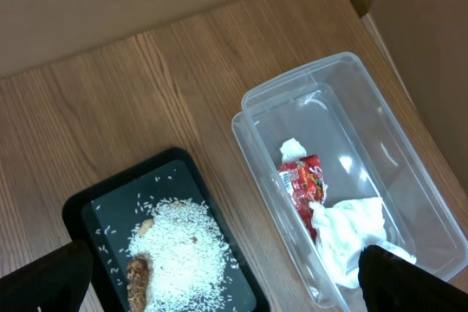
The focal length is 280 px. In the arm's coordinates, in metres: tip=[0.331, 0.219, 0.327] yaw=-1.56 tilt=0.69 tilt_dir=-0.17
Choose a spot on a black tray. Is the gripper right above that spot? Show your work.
Black tray: pixel (101, 207)
Going straight down, the gripper lands at: (194, 229)
Offset right in the image ≈ -0.133 m
Offset up in the image ≈ 0.029 m
Image right, in the arm's axes = (cos(yaw), sin(yaw)) = (cos(-1.56), sin(-1.56)) = (0.011, -1.000)
Image up, in the arm's axes = (-sin(yaw), cos(yaw)) = (1.000, 0.011)
Move = offset right · image right + offset up · image up = -0.133 · (0.011, -1.000) + 0.029 · (1.000, 0.011) = (0.028, 0.133) m
Target = tip + move = (0.331, 0.219) + (0.028, 0.133) = (0.359, 0.352) m
Length of the move = √(0.028² + 0.133²) = 0.136 m
Lined up (within 0.02 m)? 0.136 ≥ 0.02, so no
